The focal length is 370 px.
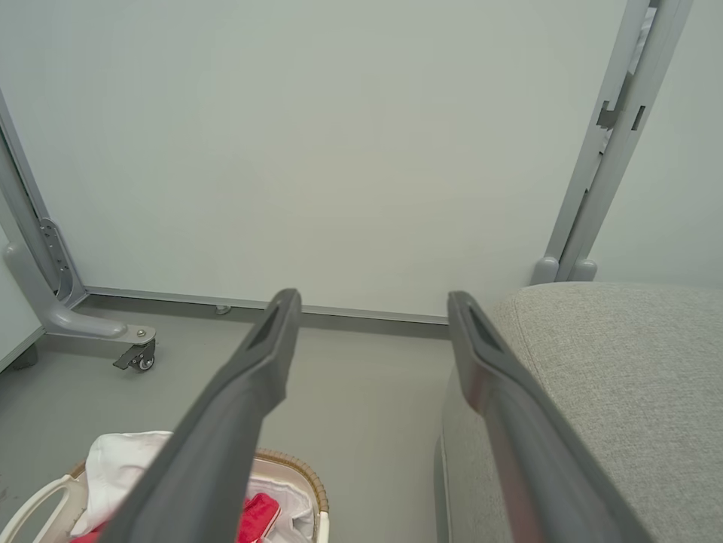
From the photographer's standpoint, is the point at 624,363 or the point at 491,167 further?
the point at 491,167

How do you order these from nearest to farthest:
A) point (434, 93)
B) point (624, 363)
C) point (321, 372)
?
point (624, 363) → point (434, 93) → point (321, 372)

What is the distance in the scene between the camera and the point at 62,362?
0.73 meters

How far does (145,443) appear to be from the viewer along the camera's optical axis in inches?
16.80

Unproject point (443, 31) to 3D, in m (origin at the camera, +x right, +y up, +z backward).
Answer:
(0.117, 0.340, -0.515)

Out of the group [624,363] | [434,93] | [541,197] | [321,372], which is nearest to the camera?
[624,363]

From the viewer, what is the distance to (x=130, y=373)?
0.72 metres

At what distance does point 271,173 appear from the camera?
2.117ft

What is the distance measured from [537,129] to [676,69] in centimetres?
20.2

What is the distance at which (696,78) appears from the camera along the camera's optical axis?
1.691ft

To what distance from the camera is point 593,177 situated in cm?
61.0

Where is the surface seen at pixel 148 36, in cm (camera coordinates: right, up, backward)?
(-32.1, 35.4, -54.1)

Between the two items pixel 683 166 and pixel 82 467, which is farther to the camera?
pixel 683 166

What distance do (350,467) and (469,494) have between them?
0.28 meters

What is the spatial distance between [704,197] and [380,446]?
0.68 metres

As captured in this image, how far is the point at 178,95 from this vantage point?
1.924 feet

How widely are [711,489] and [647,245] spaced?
56.8 centimetres

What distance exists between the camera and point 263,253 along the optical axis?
0.73m

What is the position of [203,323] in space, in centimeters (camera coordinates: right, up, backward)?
(-36.2, -12.1, -84.4)

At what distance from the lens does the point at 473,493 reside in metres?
0.33

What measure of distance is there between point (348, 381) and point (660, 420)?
532mm

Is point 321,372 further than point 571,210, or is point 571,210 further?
point 321,372

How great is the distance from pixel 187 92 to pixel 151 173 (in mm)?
168
